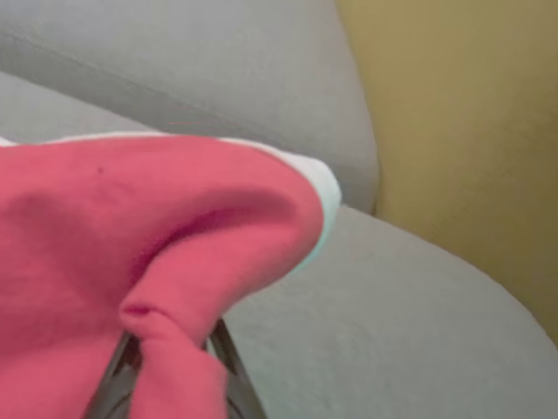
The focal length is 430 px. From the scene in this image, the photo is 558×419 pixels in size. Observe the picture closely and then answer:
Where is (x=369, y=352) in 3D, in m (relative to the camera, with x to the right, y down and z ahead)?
(0.047, 0.074, 0.233)

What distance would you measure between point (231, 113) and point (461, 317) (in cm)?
27.7

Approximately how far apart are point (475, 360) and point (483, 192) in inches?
9.05

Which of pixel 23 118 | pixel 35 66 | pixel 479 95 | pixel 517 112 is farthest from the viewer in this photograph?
pixel 479 95

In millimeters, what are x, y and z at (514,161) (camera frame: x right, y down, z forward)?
(207, -39, 457)

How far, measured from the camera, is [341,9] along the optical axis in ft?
3.991

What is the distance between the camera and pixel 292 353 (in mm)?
202

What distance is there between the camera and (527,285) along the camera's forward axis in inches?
19.92

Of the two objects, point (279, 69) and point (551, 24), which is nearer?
point (551, 24)

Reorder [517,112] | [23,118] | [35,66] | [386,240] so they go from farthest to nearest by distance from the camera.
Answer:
[517,112]
[35,66]
[386,240]
[23,118]

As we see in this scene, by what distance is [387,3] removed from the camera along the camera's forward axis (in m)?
0.896

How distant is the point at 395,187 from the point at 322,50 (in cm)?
28.1

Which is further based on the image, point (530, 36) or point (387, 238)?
point (530, 36)

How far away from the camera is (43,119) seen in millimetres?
257

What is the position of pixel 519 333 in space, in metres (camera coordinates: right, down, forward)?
(0.174, 0.093, 0.355)

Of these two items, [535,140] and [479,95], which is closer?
[535,140]

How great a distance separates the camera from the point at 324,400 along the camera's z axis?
192 mm

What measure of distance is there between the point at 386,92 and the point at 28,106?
1.808ft

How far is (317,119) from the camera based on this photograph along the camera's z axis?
1.721ft

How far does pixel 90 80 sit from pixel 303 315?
13.05 inches

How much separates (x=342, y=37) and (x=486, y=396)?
0.745m

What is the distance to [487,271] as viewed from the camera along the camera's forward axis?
0.499 meters

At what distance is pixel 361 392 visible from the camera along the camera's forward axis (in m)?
0.207
